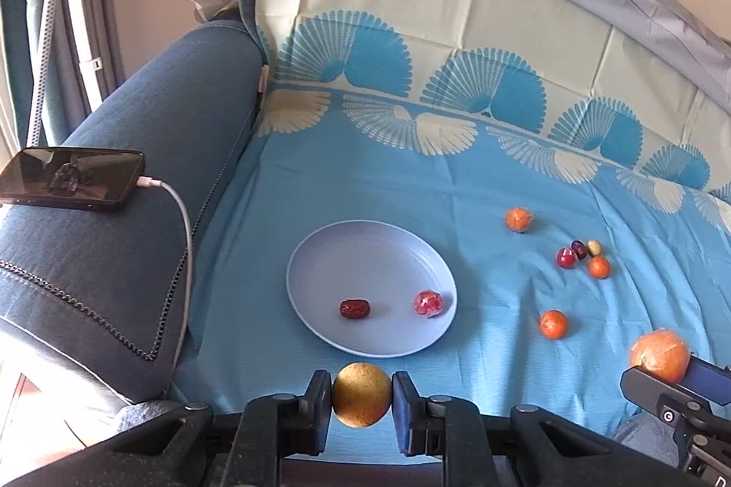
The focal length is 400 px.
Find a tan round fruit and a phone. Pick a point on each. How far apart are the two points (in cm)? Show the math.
Tan round fruit: at (361, 395), depth ≈ 13.3 cm
Phone: at (48, 177), depth ≈ 27.2 cm
Difference in the image plane ≈ 32.3 cm
Depth difference = 27.2 − 13.3 = 13.9 cm
Distance = √(difference in the image plane² + depth difference²) = √(32.3² + 13.9²) = 35.2 cm
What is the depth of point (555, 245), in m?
0.56
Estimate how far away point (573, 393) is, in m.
0.41
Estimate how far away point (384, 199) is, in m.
0.57
